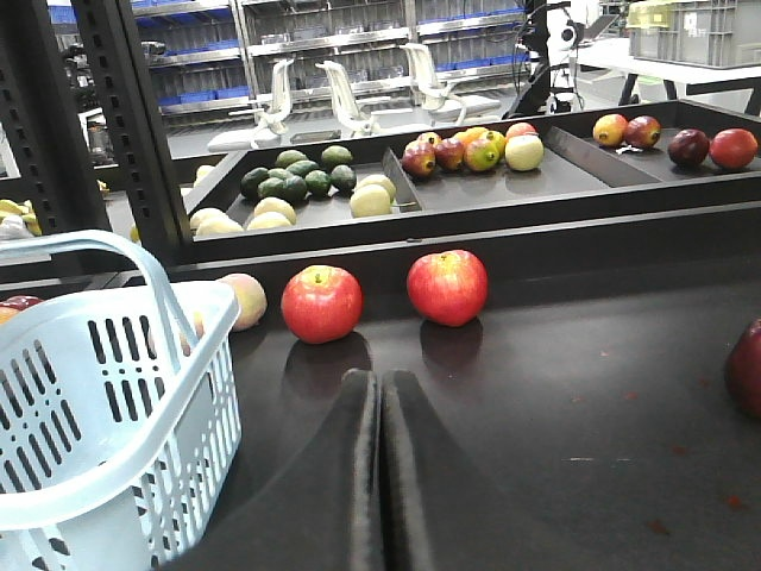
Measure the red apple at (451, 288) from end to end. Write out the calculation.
Physical size: about 9.6 cm
Opposite edges: (407, 288), (486, 288)
Size in pixels = 486 - 407 = 79 px
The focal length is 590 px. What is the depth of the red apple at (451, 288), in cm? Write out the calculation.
Distance = focal length * physical size / size in pixels = 590 * 9.6 / 79 = 71.7 cm
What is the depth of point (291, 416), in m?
0.592
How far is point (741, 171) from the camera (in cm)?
115.2
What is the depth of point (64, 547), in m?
0.329
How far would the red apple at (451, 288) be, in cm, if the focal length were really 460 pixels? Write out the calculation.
Distance = focal length * physical size / size in pixels = 460 * 9.6 / 79 = 55.9 cm
